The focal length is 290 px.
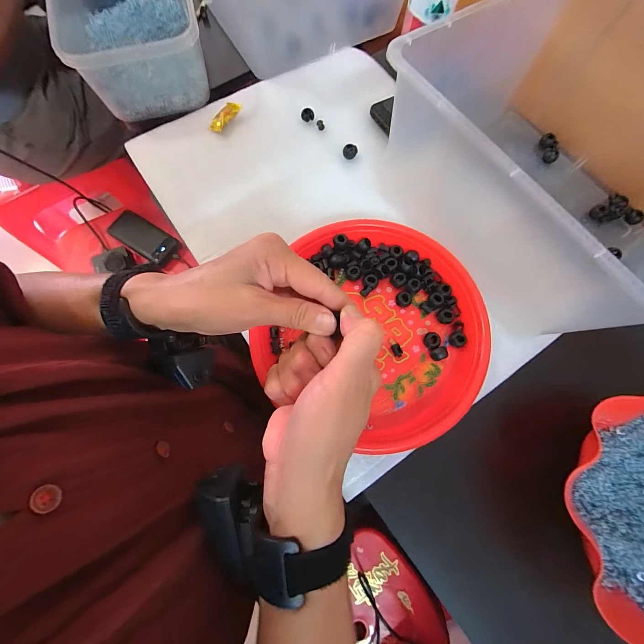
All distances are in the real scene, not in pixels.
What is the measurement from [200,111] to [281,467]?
1.557 ft

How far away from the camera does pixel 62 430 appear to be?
0.161 meters

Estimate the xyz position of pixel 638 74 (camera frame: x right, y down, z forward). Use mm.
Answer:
(376, -294, 344)

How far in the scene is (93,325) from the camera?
0.718 feet

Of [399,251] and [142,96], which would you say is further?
[142,96]

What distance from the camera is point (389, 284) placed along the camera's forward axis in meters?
0.331

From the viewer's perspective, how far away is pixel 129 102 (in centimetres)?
38.3

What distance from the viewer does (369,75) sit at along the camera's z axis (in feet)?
1.385

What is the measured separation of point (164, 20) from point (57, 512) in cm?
62.5

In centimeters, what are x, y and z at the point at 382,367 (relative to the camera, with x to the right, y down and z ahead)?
(6.4, 4.8, 30.9)

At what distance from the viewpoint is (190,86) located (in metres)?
0.393

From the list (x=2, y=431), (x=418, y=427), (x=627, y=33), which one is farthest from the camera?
(x=627, y=33)

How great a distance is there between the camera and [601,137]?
1.313ft

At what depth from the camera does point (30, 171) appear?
0.625 m

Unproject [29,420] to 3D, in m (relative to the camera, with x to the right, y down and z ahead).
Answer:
(-0.151, 0.051, 0.150)

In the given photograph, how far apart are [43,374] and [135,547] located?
0.108 metres

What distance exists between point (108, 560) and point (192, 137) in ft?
1.472

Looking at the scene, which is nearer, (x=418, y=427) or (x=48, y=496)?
(x=48, y=496)

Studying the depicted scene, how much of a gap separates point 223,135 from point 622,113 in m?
0.524

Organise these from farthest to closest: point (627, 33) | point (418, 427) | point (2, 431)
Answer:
point (627, 33), point (418, 427), point (2, 431)

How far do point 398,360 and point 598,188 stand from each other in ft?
1.233

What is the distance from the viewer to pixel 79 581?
0.435ft
